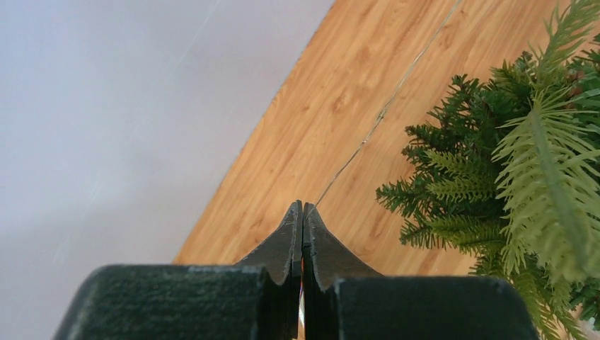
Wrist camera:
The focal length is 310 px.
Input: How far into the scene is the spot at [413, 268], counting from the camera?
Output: 48.4 cm
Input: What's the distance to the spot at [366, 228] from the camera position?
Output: 53.1 cm
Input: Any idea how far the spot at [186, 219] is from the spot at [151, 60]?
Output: 33.3 cm
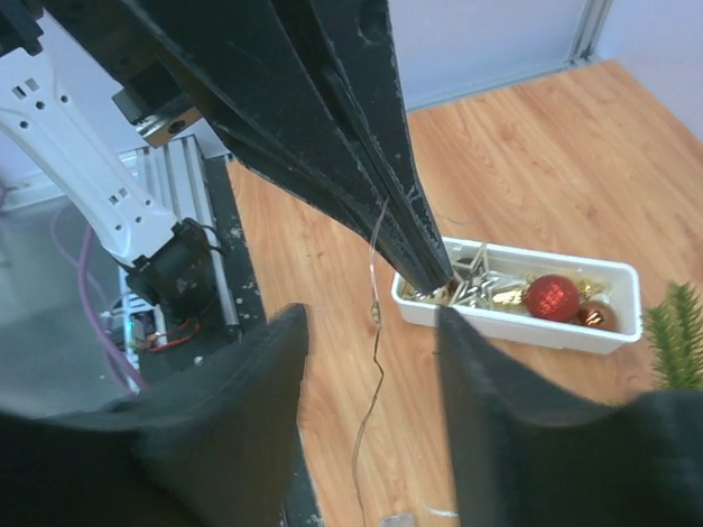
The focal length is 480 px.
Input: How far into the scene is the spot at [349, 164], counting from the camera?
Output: 11.3 cm
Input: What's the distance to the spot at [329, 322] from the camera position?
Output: 59.3 cm
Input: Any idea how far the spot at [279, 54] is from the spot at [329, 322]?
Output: 51.2 cm
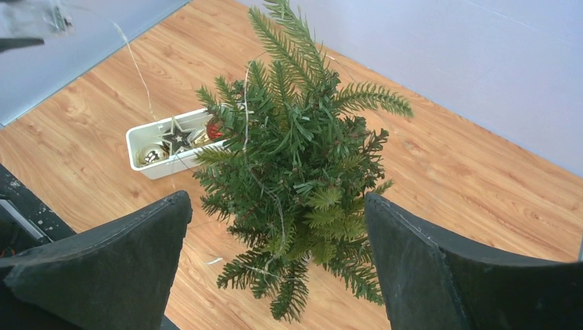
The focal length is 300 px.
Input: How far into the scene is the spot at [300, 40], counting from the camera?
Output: 20.0 cm
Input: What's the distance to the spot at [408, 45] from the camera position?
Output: 65.3 cm
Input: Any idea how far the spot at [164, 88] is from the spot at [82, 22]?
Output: 27.3 cm
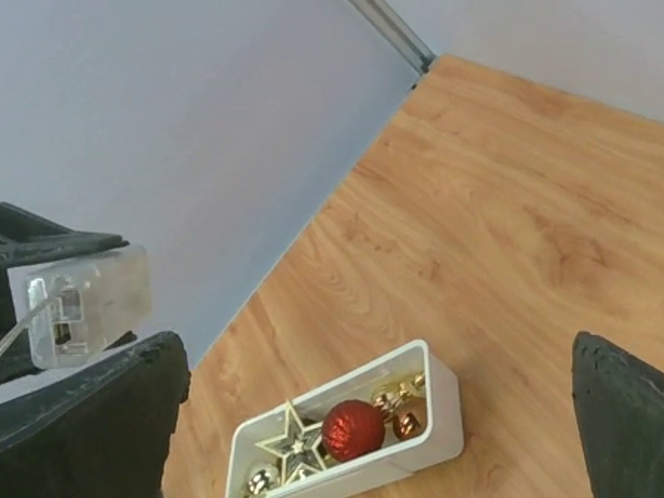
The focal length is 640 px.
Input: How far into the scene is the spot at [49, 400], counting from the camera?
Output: 10.6 cm
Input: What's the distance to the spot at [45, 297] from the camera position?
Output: 21.9 cm
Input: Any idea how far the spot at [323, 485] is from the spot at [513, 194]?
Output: 34.8 cm
